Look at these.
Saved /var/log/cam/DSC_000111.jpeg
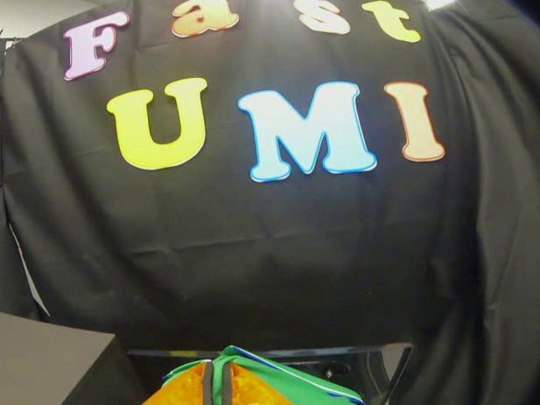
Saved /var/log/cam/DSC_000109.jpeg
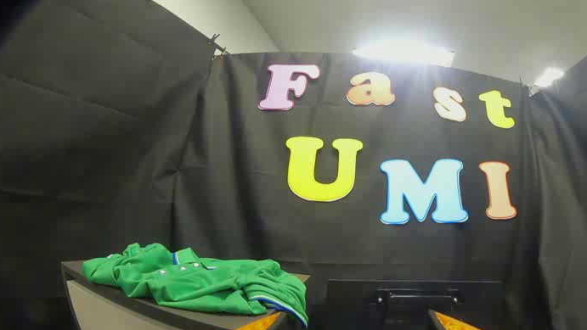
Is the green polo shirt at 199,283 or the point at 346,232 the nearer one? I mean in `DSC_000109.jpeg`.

the green polo shirt at 199,283

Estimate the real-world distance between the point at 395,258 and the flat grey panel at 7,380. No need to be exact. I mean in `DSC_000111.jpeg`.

1025 millimeters

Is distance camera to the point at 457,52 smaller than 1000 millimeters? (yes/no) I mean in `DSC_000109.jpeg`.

no

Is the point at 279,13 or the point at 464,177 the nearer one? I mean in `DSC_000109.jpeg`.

the point at 464,177

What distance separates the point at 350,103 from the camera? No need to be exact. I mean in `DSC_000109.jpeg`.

1274 millimeters

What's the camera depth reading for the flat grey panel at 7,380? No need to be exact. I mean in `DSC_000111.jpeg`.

178 millimeters

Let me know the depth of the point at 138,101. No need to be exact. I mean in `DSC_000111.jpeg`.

793 millimeters

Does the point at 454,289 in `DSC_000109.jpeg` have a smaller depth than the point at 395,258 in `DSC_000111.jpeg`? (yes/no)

yes

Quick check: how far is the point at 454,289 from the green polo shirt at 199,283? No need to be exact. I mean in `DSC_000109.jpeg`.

450 millimeters

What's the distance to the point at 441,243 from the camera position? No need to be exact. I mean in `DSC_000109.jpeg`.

935 millimeters

